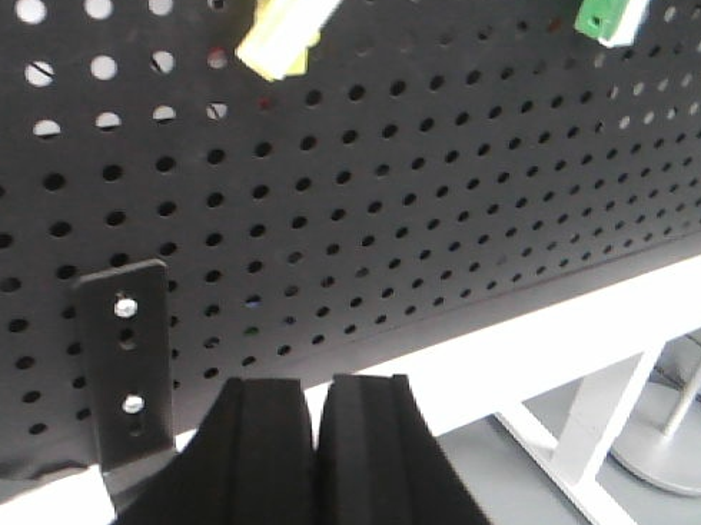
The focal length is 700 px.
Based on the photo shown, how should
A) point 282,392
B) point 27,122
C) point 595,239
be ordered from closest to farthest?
1. point 282,392
2. point 27,122
3. point 595,239

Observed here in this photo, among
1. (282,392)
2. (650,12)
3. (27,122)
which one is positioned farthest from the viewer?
(650,12)

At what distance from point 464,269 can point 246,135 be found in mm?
135

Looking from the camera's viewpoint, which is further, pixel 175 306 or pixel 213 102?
pixel 175 306

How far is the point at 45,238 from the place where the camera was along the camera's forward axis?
0.201m

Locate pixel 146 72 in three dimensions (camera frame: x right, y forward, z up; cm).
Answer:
(-5.6, 18.9, 5.2)

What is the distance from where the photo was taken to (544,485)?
1.348 metres

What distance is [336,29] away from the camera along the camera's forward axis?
212 mm

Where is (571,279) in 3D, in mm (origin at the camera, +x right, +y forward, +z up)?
(113, 371, -9)

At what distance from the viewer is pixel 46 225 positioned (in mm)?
199

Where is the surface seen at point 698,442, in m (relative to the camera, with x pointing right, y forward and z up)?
(0.690, 1.457, -0.358)

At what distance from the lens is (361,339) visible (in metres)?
0.309

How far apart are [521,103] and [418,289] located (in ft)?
0.290

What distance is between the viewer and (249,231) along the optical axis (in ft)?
0.812

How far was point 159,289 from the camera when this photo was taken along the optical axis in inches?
9.06

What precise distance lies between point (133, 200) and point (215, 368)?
0.087m

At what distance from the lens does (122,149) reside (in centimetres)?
19.8

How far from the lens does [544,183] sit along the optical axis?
0.307m

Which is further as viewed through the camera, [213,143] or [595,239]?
[595,239]

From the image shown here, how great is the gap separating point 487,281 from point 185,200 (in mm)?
163

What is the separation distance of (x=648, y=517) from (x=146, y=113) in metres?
1.372

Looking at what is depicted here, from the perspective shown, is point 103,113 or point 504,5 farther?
point 504,5

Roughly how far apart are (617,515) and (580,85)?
3.888 ft
